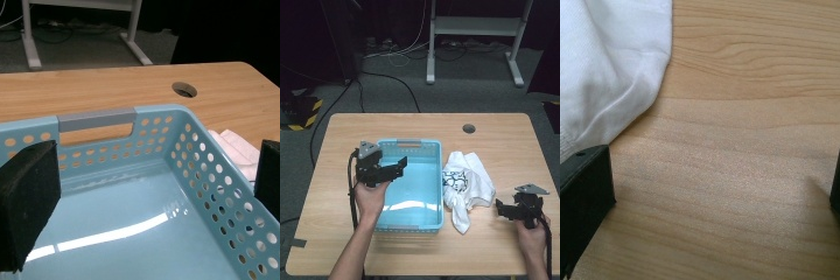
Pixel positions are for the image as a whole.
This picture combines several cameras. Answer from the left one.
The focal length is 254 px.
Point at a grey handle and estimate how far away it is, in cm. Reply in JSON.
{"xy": [97, 120], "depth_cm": 24.9}
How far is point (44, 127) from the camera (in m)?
0.228
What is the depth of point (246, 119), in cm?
45.0
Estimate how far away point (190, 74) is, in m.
0.522
